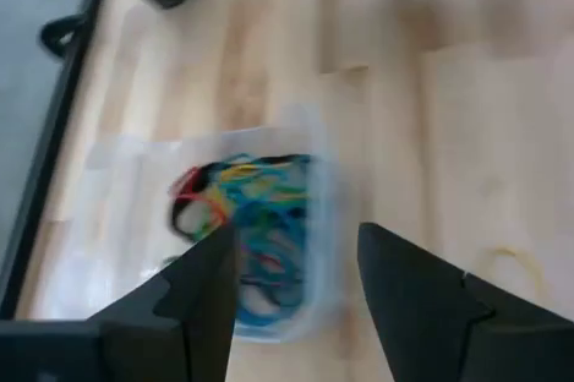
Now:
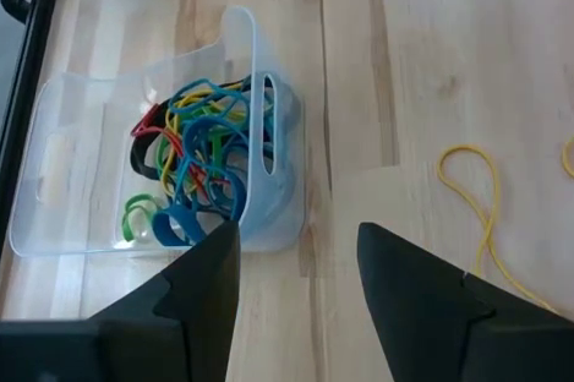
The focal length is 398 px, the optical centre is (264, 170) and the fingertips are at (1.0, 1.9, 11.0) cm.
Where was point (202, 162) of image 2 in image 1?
[249, 238]
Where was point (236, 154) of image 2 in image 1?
[283, 235]
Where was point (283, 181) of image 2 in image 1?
[327, 264]
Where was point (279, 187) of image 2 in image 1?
[324, 270]
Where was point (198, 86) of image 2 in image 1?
[244, 159]
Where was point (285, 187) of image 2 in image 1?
[329, 270]
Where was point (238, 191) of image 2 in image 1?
[285, 272]
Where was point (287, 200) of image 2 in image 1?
[330, 282]
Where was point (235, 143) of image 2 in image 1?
[282, 224]
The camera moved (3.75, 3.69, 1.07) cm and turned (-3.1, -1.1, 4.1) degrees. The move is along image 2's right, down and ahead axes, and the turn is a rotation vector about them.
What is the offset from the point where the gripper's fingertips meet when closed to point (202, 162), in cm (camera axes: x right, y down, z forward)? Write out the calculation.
In image 1: (249, 238)
Lens distortion: small
With the camera's turn undone = (249, 238) rotated by (3.1, 1.1, -4.1) degrees = (261, 217)
Shift in x = 261 - 202 = 59 px
Pixels from centre = 261 - 264 = -3 px
Depth = (focal length * move right - pixels from centre * move ahead) / shift = (398 * 3.75 - (-3) * 1.07) / 59 = (1492.5 - (-3.21)) / 59 = 1495.71 / 59 = 25.4 cm
Right of the camera = (x - centre x) * depth / focal length = (202 - 264) * 25.4 / 398 = -4.0 cm
Down from the camera = (y - centre y) * depth / focal length = (162 - 170) * 25.4 / 398 = -0.5 cm
Offset = (right, down, depth) - fingertips = (-4.0, -0.5, 25.4) - (1.0, 1.9, 11.0) = (-5.0, -2.4, 14.4) cm
If I closed now, would that point be between the fingertips? no
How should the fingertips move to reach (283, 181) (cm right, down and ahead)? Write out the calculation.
In image 1: (327, 264)
Lens distortion: small
With the camera's turn undone = (327, 264) rotated by (3.1, 1.1, -4.1) degrees = (340, 237)
Shift in x = 340 - 283 = 57 px
Pixels from centre = 340 - 264 = 76 px
Depth = (focal length * move right - pixels from centre * move ahead) / shift = (398 * 3.75 - 76 * 1.07) / 57 = (1492.5 - 81.32) / 57 = 1411.18 / 57 = 24.8 cm
Right of the camera = (x - centre x) * depth / focal length = (283 - 264) * 24.8 / 398 = 1.2 cm
Down from the camera = (y - centre y) * depth / focal length = (181 - 170) * 24.8 / 398 = 0.7 cm
Offset = (right, down, depth) - fingertips = (1.2, 0.7, 24.8) - (1.0, 1.9, 11.0) = (0.2, -1.2, 13.8) cm
If I closed now, would that point be between the fingertips? no
